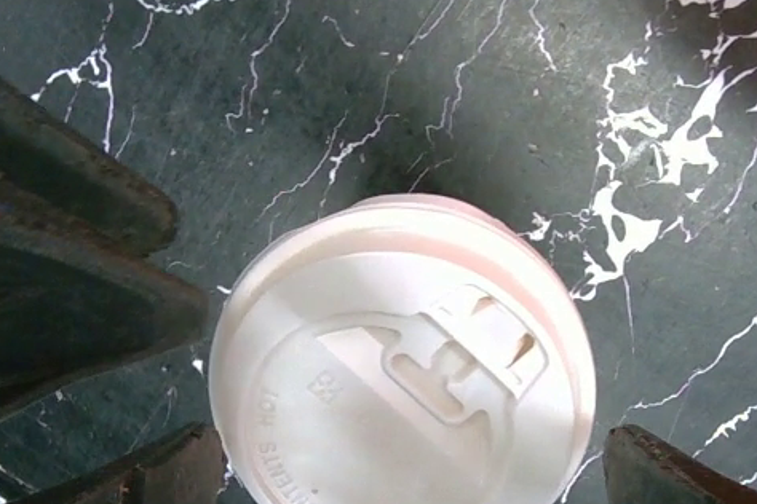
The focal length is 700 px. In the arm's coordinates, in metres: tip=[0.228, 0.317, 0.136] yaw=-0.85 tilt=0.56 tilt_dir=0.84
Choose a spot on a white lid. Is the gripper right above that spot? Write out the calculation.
White lid: pixel (401, 385)
Going straight down, the gripper lands at: (407, 435)
Gap right in the picture: about -0.001 m
Gap up in the picture: about 0.012 m
Picture right, in the arm's axes = (cos(yaw), sin(yaw)) = (cos(-0.85), sin(-0.85)) = (0.660, -0.751)
Picture up, in the arm's axes = (-sin(yaw), cos(yaw)) = (0.751, 0.660)
Move = gap right * picture right + gap up * picture up = -0.001 * (0.660, -0.751) + 0.012 * (0.751, 0.660) = (0.008, 0.009) m
New position = tip + move = (0.228, 0.317) + (0.008, 0.009) = (0.236, 0.326) m
Distance to move = sqrt(0.008^2 + 0.009^2) = 0.012 m
Lined up (within 0.02 m)? 0.012 < 0.02, so yes
